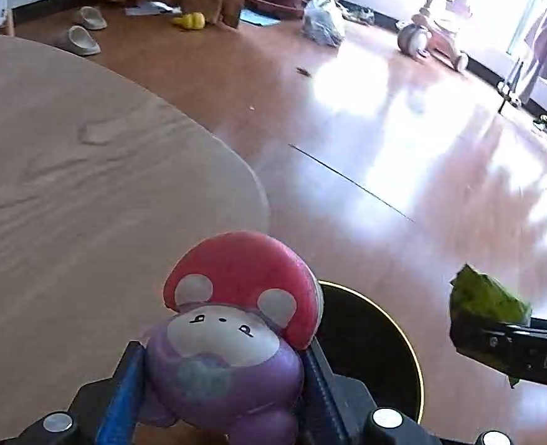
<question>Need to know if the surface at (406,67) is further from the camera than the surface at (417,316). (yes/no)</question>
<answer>yes</answer>
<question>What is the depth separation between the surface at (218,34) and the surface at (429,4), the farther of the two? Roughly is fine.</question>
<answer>0.4 meters</answer>
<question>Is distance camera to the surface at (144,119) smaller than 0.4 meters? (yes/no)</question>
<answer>yes</answer>
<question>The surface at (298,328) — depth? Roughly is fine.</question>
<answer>0.1 meters</answer>
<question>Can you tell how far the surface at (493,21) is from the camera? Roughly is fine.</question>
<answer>2.3 meters</answer>
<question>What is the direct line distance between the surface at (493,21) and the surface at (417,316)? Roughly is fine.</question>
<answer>2.8 meters</answer>
